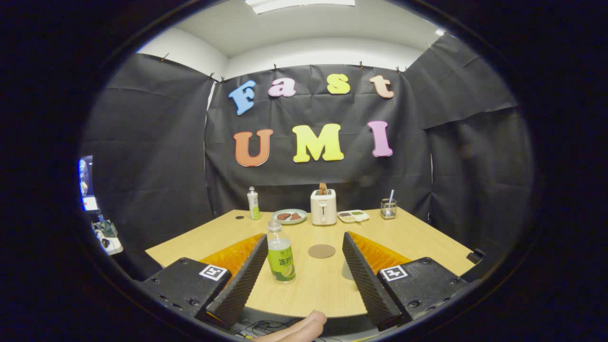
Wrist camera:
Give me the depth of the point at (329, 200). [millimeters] 678 mm
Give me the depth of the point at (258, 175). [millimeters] 1015 mm
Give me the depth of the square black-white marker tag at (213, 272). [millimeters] 57 mm
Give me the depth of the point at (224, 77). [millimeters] 1072 mm
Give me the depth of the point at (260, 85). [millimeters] 1037 mm
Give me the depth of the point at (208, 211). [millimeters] 979 mm
